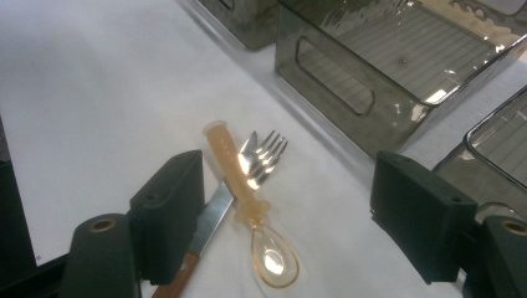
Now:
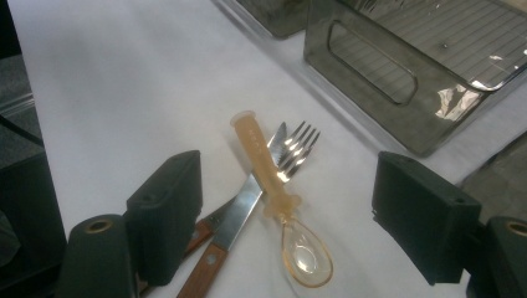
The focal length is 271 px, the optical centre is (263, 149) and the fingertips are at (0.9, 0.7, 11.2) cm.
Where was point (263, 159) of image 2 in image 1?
[234, 167]
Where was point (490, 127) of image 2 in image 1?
[442, 135]
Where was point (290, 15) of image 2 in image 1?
[262, 28]
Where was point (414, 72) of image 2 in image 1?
[372, 87]
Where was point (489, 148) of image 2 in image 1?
[441, 155]
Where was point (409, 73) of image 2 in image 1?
[368, 88]
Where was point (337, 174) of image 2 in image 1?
[304, 181]
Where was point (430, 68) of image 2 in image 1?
[385, 84]
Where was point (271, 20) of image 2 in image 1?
[244, 32]
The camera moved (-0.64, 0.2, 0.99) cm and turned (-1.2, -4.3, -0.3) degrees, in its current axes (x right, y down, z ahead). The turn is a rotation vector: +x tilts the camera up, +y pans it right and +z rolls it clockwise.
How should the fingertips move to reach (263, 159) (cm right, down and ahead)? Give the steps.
Same point in image 1: (234, 167)
Lens distortion: small
Without the rotation = (234, 167) rotated by (1.2, 4.3, 0.3) degrees = (254, 161)
Parallax in x = 254 − 263 = -9 px, too small to triangulate
Depth by eye ≈ 19.2 cm
Right of the camera = (x − centre x) × depth ÷ focal length = (263 − 263) × 19.2 ÷ 271 = 0.0 cm
Down from the camera = (y − centre y) × depth ÷ focal length = (159 − 149) × 19.2 ÷ 271 = 0.7 cm
From the fingertips = (right, down, depth) − fingertips = (0.0, 0.7, 19.2) − (0.9, 0.7, 11.2) = (-0.9, 0.0, 8.0) cm
Would the fingertips close on that exact spot? no
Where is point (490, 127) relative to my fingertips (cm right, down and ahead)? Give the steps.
Same point in image 1: (442, 135)
Lens distortion: small
Without the rotation = (442, 135) rotated by (1.2, 4.3, 0.3) degrees = (473, 129)
Parallax in x = 473 − 490 = -17 px
Pixels from centre = 473 − 263 = 210 px
Depth = (focal length × move right − pixels from centre × move ahead) ÷ parallax = (271 × (-0.64) − 210 × 0.99) ÷ (-17) = (-173.44 − 207.9) ÷ (-17) = -381.34 ÷ (-17) = 22.4 cm
Right of the camera ≈ 19.0 cm
Down from the camera ≈ -1.8 cm
From the fingertips = (right, down, depth) − fingertips = (19.0, -1.8, 22.4) − (0.9, 0.7, 11.2) = (18.1, -2.5, 11.2) cm
Would the fingertips close on that exact spot? no
